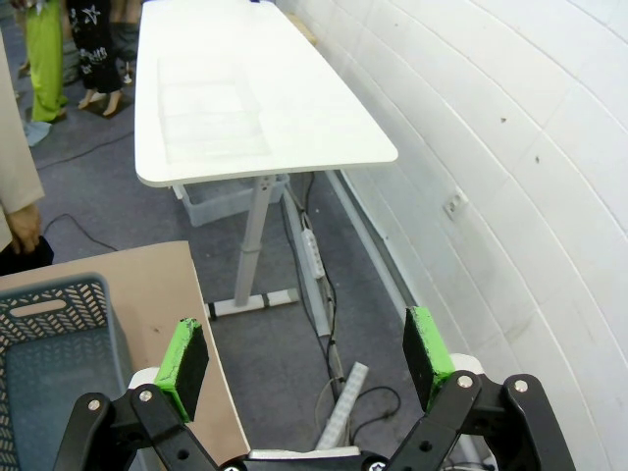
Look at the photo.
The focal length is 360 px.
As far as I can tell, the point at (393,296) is 5 feet from the camera.
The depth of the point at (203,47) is 3 feet.
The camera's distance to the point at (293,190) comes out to 6 feet.
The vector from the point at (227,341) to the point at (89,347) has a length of 3 feet.
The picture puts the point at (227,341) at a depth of 4 feet.
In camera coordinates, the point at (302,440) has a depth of 4 feet.
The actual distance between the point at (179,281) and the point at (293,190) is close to 5 feet.
